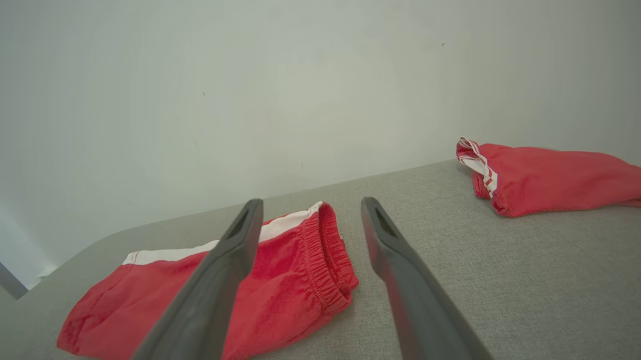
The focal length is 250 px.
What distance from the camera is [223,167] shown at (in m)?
0.698

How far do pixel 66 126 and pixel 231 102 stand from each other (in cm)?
53.6

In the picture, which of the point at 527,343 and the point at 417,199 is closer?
the point at 527,343

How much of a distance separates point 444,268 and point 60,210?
1.200 metres

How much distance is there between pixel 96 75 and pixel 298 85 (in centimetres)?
54.5

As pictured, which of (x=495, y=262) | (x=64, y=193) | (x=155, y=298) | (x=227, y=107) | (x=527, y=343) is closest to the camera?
(x=527, y=343)

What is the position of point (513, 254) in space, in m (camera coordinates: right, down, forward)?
(0.188, 0.054, 0.234)

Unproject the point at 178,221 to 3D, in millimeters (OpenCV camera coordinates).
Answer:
(-311, 48, 525)

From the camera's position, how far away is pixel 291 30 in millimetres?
544

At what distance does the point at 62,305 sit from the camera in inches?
13.79

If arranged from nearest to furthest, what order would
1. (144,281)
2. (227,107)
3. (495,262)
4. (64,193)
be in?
(495,262) < (144,281) < (227,107) < (64,193)

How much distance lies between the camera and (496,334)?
179 millimetres

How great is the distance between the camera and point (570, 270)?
20.5 centimetres

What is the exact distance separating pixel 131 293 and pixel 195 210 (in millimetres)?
512

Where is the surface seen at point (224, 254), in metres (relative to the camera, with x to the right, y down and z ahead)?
(-0.032, 0.018, 0.080)

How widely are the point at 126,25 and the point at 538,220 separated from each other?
89.7 cm

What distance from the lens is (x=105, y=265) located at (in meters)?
0.428

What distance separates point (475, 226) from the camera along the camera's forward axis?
0.278 m

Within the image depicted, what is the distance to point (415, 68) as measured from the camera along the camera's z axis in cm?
55.4

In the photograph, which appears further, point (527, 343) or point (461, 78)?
point (461, 78)

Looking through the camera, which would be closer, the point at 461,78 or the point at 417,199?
the point at 417,199

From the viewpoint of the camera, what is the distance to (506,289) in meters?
0.207

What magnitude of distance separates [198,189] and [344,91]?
50.8 cm
